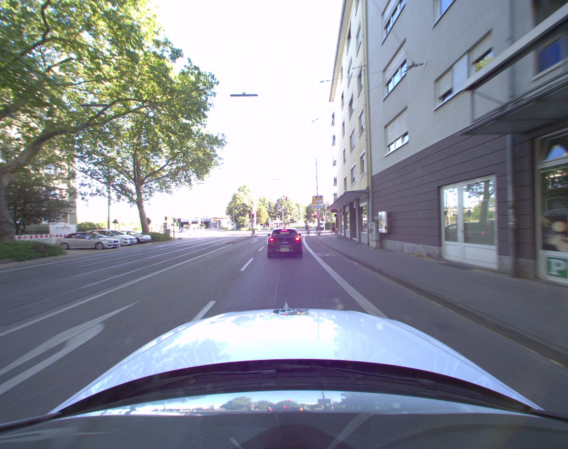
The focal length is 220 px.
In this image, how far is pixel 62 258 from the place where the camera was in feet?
45.8

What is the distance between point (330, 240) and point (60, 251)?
19095 mm

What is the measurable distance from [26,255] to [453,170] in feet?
67.7

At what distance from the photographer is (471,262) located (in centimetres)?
625

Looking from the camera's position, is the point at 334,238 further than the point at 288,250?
Yes

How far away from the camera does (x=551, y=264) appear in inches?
172

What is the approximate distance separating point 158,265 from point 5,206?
38.9 feet

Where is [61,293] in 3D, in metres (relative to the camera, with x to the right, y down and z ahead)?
(-5.42, 1.66, 5.47)

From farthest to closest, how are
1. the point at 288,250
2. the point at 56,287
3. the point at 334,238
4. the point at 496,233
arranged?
the point at 334,238 > the point at 288,250 > the point at 56,287 > the point at 496,233

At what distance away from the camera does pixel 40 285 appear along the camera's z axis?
247 inches

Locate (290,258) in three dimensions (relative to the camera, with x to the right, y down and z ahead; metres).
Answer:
(0.32, 1.57, 10.26)

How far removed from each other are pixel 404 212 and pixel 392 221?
1089 mm

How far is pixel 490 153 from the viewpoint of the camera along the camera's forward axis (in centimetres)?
544

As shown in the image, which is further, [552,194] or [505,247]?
[552,194]

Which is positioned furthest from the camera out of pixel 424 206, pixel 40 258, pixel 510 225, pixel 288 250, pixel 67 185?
pixel 67 185

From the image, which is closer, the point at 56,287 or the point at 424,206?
the point at 56,287

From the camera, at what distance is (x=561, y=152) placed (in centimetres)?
482

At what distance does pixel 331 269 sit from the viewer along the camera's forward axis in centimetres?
767

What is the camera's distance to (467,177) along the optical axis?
614 centimetres

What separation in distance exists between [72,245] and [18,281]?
1409 centimetres

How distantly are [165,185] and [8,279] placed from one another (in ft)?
85.3

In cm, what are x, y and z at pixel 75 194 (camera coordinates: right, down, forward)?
(-2243, -317, 2414)

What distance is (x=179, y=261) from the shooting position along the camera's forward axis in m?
10.0
